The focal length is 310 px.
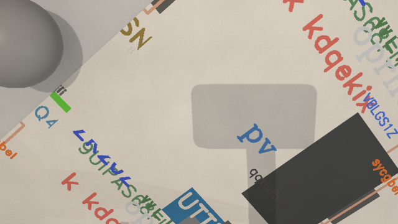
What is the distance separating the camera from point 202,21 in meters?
0.152

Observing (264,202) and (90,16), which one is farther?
(264,202)

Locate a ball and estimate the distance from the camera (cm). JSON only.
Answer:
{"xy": [27, 44], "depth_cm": 12.3}

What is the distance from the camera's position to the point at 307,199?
0.179m

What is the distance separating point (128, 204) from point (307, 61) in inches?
4.99

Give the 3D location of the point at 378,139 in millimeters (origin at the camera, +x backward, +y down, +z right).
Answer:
(-168, 15, 97)

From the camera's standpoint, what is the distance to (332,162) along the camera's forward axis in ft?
0.565

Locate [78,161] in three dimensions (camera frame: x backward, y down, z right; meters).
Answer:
(-0.175, 0.027, -0.067)

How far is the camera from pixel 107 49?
0.156m

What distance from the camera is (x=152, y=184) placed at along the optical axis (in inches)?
7.01

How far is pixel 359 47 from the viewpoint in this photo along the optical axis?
154mm

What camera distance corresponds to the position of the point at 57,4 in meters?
0.151

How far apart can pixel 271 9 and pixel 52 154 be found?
0.139 m

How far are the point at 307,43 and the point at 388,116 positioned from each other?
5.9 centimetres

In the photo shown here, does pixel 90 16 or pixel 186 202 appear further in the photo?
pixel 186 202

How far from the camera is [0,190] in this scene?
181 millimetres
